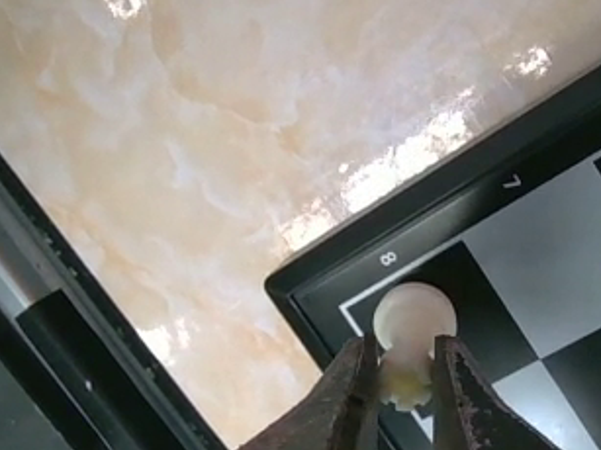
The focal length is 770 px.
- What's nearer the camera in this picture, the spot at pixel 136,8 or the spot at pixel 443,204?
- the spot at pixel 443,204
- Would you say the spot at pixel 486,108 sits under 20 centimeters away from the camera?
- yes
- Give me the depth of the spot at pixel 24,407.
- ~22.3 centimeters
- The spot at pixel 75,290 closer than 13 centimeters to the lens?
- no
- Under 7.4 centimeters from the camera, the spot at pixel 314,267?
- no
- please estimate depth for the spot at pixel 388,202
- ~16.5 centimeters
